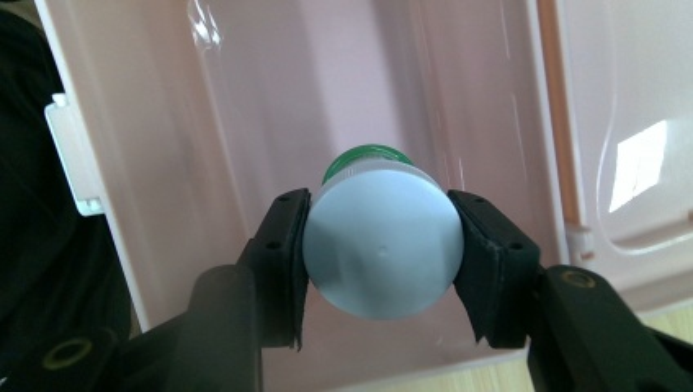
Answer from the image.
Euclidean the bottle near 380,245–the point at 277,160:
18 cm
farther one between the point at 277,160 and the bottle near 380,245:
the point at 277,160
nearest pick (the point at 399,242, the point at 100,162):
the point at 399,242
Distance (the point at 58,92, the point at 492,296):
36 cm
the point at 58,92 vs the point at 376,262 closest:
the point at 376,262
